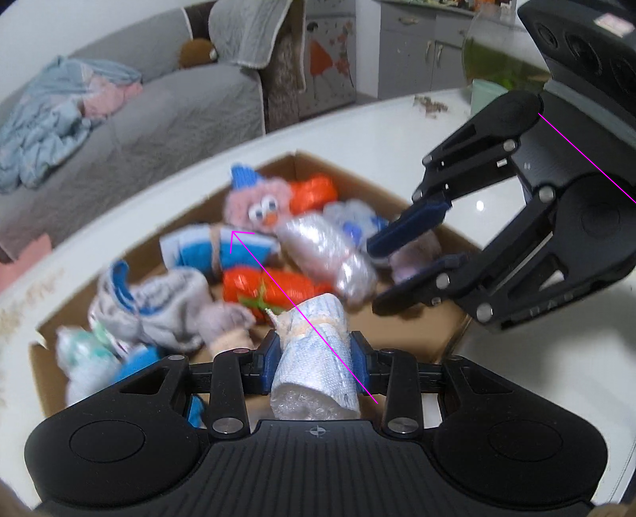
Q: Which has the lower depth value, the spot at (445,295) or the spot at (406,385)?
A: The spot at (406,385)
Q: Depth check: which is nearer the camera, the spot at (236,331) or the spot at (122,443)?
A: The spot at (122,443)
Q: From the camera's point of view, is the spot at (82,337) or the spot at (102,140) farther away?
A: The spot at (102,140)
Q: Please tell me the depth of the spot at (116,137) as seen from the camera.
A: Around 75.7 cm
